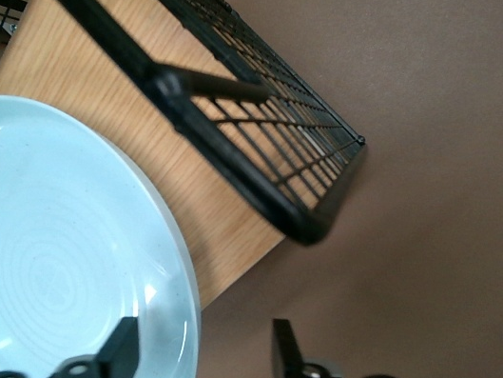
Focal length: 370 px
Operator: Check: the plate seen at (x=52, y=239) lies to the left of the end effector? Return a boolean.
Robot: True
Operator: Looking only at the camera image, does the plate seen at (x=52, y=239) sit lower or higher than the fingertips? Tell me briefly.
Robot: The plate seen at (x=52, y=239) is higher in the camera image.
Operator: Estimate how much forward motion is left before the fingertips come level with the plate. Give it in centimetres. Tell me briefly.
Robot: I'd say 2.3 cm.
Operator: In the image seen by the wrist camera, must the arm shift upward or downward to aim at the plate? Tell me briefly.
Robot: Move up in the image.
